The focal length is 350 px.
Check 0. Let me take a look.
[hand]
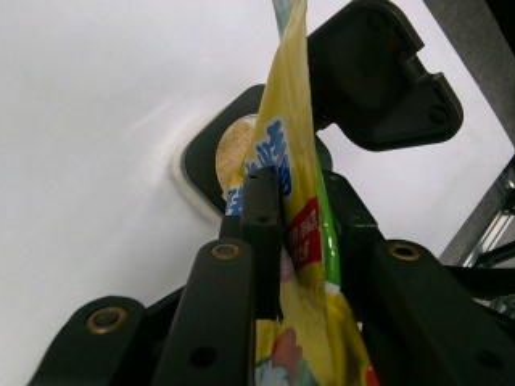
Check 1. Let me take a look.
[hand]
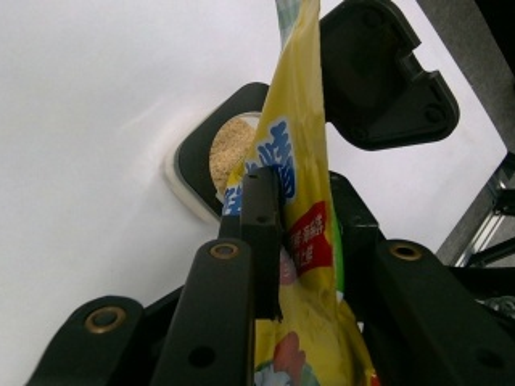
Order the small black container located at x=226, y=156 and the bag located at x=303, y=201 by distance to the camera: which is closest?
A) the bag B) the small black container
A

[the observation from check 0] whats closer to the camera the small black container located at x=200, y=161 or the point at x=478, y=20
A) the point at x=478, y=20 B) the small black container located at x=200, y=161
B

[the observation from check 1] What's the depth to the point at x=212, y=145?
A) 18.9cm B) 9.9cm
A

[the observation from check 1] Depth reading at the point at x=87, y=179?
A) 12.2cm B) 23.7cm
B

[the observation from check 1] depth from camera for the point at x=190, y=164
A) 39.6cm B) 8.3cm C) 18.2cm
C

